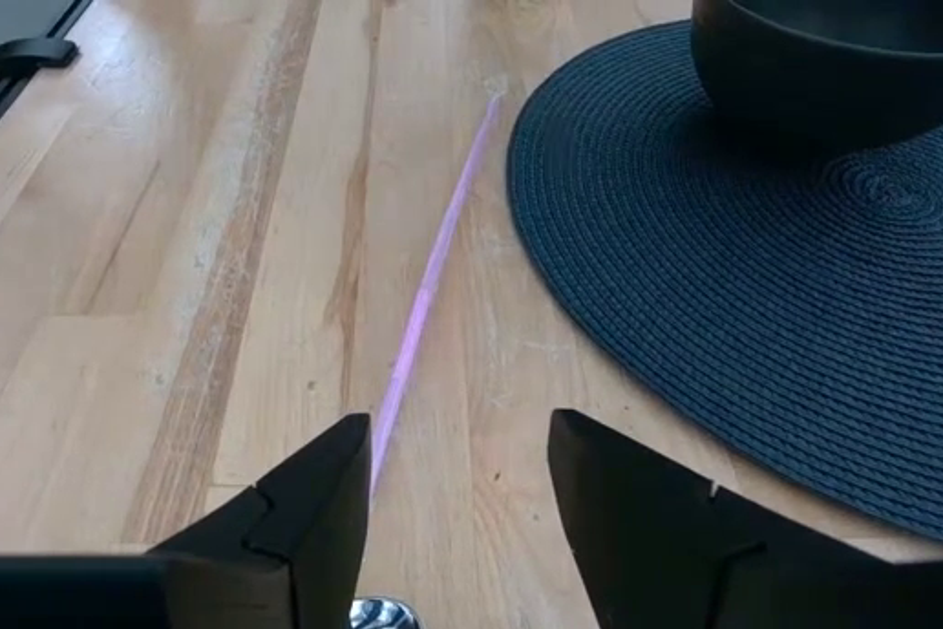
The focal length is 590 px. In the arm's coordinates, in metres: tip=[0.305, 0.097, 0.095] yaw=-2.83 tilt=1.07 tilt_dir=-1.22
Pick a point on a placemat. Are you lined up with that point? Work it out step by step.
Placemat: at (764, 313)
Going straight down, the gripper lands at: (455, 598)
Error right in the image ≈ 0.139 m
Error up in the image ≈ 0.111 m
Image right, in the arm's axes = (cos(yaw), sin(yaw)) = (cos(-2.83), sin(-2.83)) = (-0.952, -0.307)
Image up, in the arm's axes = (-sin(yaw), cos(yaw)) = (0.307, -0.952)
Move = error right * image right + error up * image up = 0.139 * (-0.952, -0.307) + 0.111 * (0.307, -0.952) = (-0.098, -0.148) m
New position = tip + move = (0.305, 0.097) + (-0.098, -0.148) = (0.207, -0.051) m
Length of the move = sqrt((-0.098)^2 + (-0.148)^2) = 0.178 m
Lined up (within 0.02 m)? 0.178 >= 0.02, so no
